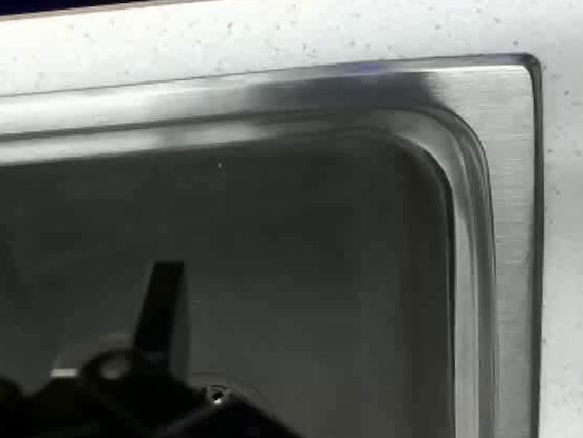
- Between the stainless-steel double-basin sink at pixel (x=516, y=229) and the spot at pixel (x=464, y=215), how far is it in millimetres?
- About 31 mm.
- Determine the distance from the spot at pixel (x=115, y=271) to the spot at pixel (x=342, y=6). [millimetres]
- About 295 mm.
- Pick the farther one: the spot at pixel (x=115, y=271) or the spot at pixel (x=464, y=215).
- The spot at pixel (x=115, y=271).
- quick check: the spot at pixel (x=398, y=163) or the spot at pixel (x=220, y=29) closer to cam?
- The spot at pixel (x=220, y=29).
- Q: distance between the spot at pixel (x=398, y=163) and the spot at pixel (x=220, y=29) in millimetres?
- About 171 mm.
